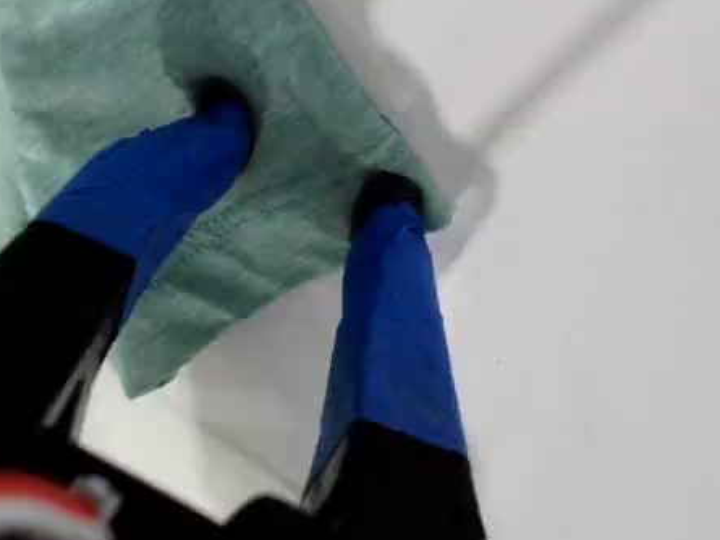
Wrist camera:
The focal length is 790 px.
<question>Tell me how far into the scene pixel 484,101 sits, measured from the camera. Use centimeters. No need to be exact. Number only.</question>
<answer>16</answer>
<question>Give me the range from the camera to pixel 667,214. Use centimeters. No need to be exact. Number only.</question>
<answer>17</answer>
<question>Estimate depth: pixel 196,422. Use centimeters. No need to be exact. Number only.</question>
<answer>25</answer>
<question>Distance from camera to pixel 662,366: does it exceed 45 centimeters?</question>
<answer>no</answer>
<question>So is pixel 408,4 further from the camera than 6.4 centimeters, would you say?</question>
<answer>yes</answer>
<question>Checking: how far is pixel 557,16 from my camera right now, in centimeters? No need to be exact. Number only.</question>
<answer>15</answer>
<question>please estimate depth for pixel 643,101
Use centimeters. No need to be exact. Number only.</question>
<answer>16</answer>
